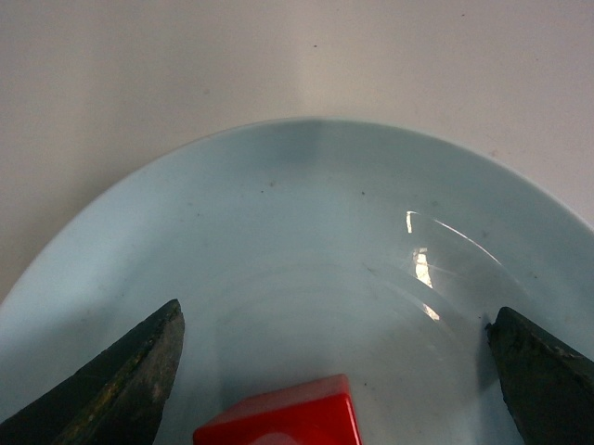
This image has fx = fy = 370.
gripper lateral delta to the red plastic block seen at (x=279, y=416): left: 1.3 centimeters
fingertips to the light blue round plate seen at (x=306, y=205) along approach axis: 3.1 centimeters
